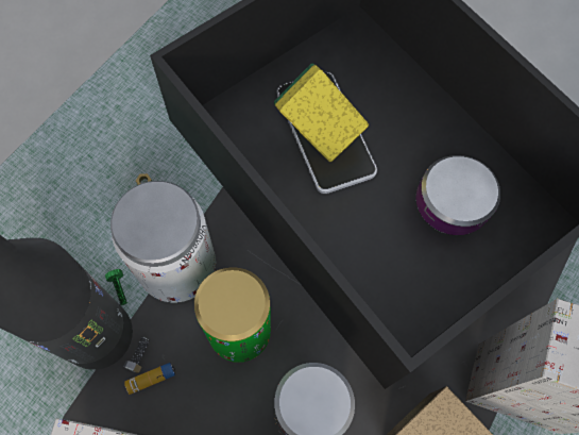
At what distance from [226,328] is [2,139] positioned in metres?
1.547

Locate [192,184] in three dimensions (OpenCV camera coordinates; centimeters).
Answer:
(-11.3, -3.8, 67.7)

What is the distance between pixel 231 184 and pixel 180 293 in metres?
0.131

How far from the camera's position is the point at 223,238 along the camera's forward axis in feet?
2.137

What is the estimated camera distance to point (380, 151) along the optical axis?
2.284 ft

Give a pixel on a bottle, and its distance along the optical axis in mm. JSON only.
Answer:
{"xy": [33, 289], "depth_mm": 399}

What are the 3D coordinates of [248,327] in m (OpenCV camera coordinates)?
(-0.036, 0.093, 0.490)

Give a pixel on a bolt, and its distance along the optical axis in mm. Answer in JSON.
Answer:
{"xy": [117, 284], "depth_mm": 614}

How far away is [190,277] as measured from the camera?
1.839 feet

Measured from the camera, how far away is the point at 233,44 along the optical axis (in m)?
0.663

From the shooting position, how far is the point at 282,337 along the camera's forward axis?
609 millimetres

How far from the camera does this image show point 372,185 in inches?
26.71

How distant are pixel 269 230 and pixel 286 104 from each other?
0.131 metres

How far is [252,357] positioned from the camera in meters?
0.587

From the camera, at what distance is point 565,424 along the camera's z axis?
1.752ft
